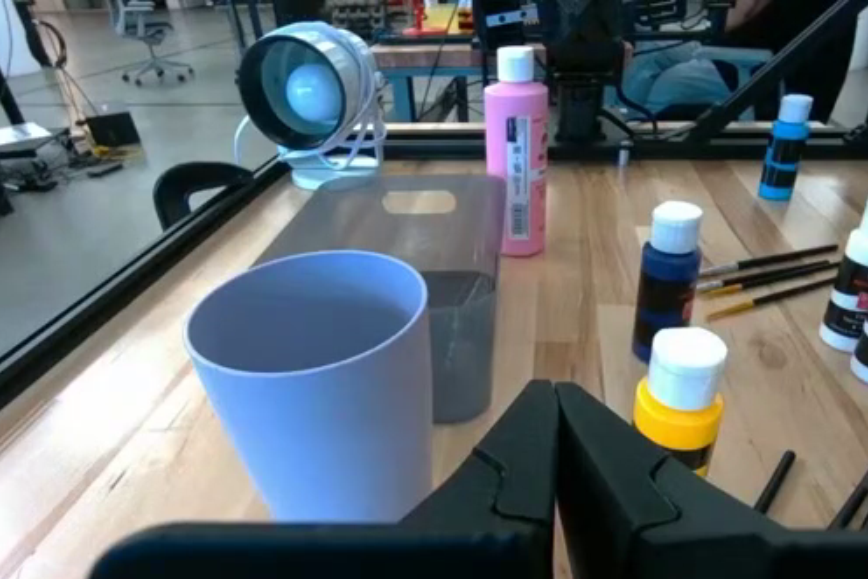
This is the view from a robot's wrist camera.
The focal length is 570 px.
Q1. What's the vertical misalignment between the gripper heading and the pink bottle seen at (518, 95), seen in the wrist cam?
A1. Up by 6.9 cm.

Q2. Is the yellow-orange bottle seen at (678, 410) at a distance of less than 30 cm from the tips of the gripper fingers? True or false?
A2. True.

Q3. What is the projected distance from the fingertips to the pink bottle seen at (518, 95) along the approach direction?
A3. Approx. 36.5 cm.

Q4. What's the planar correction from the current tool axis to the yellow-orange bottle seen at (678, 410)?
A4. Right by 5.5 cm, down by 4.9 cm.

